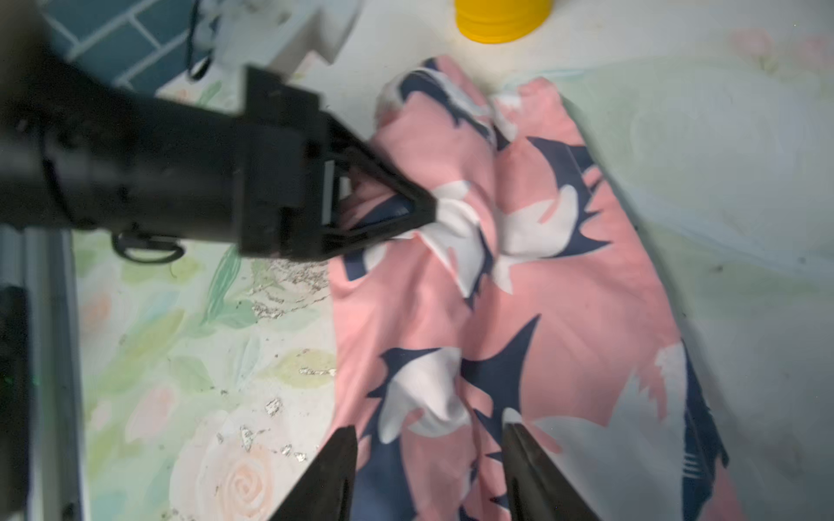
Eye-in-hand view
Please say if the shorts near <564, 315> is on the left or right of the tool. Right, that's it.
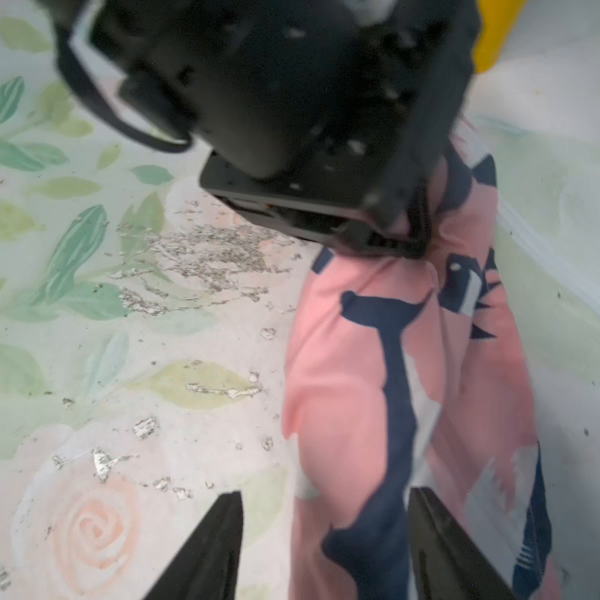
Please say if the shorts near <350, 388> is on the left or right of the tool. Right, that's it.
